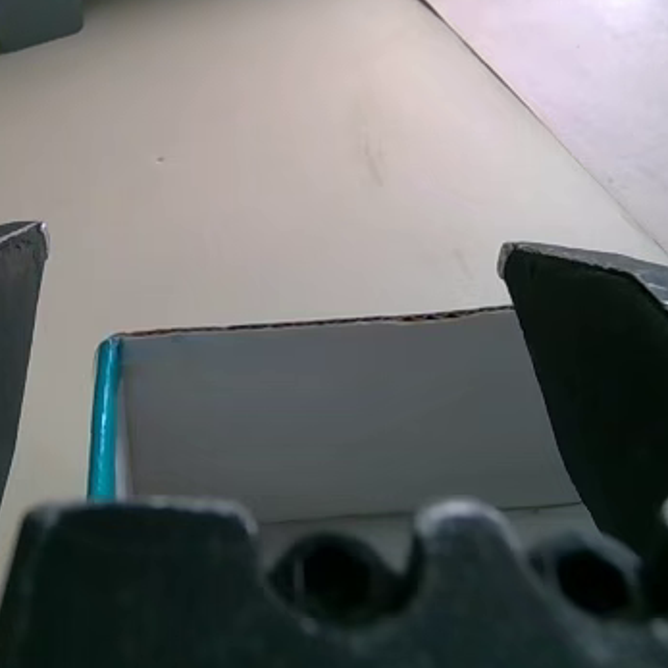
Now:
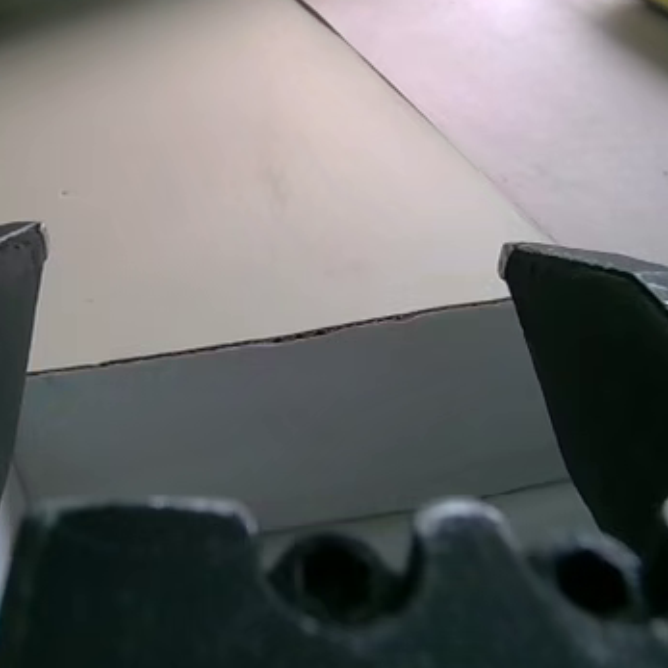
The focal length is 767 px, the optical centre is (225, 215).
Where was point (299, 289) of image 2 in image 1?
[391, 273]
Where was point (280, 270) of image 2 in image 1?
[373, 252]
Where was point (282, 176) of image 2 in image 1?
[377, 157]
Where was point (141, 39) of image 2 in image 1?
[239, 11]
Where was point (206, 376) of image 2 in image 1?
[330, 346]
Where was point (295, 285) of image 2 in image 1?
[388, 269]
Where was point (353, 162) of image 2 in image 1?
[451, 149]
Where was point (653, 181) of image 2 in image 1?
out of view
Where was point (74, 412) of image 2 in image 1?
[193, 371]
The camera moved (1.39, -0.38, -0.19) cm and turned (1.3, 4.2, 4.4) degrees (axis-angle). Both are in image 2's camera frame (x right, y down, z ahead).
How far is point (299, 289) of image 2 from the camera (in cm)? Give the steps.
In image 1: (391, 273)
Lens distortion: small
With the camera's turn undone = (391, 273) rotated by (-1.3, -4.2, -4.4) degrees = (338, 279)
Shift in x = 338 - 299 = 39 px
Pixels from centre = 338 - 225 = 113 px
Depth = (focal length * move right - pixels from centre * move ahead) / shift = (767 * 1.39 - 113 * (-0.19)) / 39 = (1066.13 - (-21.47)) / 39 = 1087.6 / 39 = 27.9 cm
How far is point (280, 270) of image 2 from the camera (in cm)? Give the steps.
In image 1: (373, 252)
Lens distortion: small
With the camera's turn undone = (373, 252) rotated by (-1.3, -4.2, -4.4) degrees = (319, 260)
Shift in x = 319 - 280 = 39 px
Pixels from centre = 319 - 225 = 94 px
Depth = (focal length * move right - pixels from centre * move ahead) / shift = (767 * 1.39 - 94 * (-0.19)) / 39 = (1066.13 - (-17.86)) / 39 = 1083.99 / 39 = 27.8 cm
